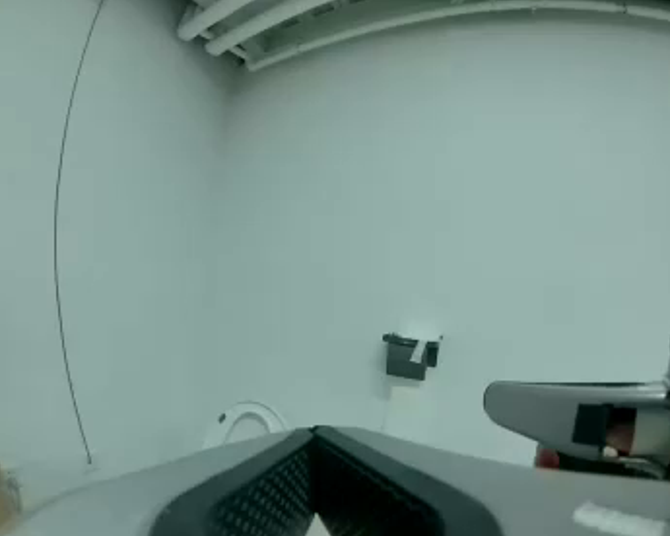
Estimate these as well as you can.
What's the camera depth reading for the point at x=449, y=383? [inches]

36.3 inches

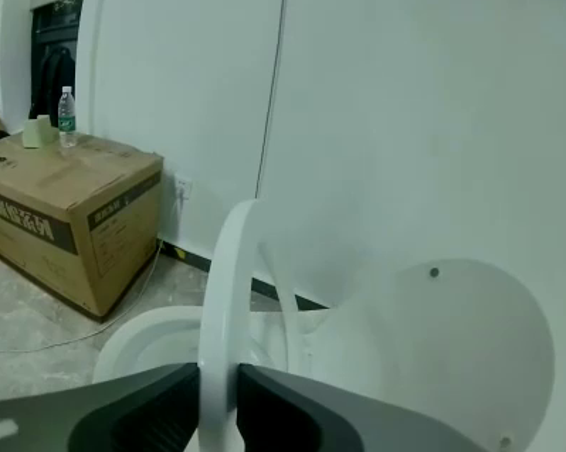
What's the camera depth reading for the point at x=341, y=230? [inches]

35.1 inches

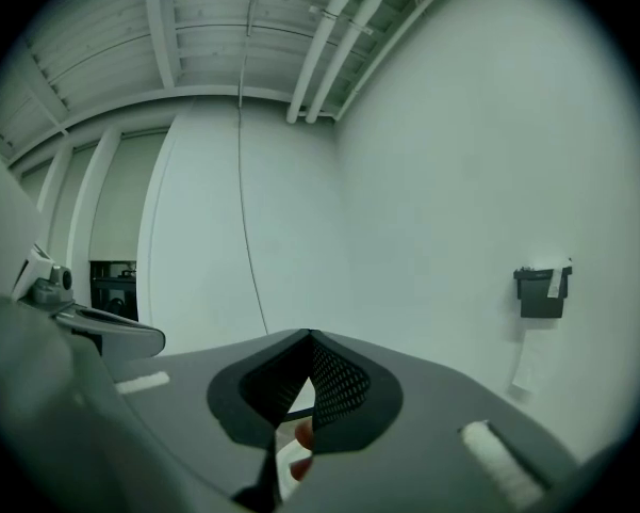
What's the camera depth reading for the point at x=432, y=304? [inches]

24.5 inches

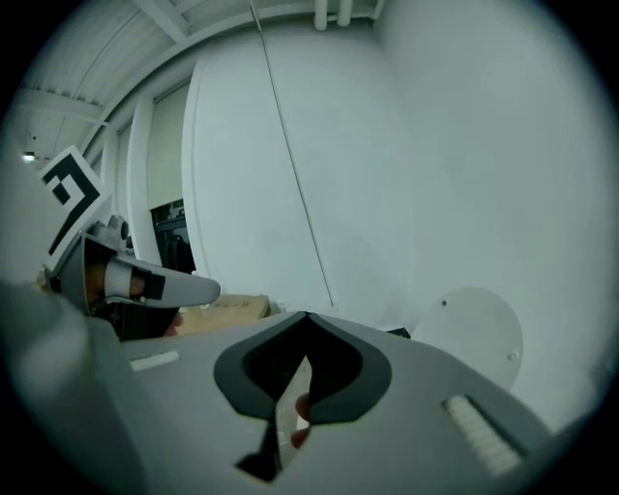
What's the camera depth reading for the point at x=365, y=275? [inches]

34.1 inches

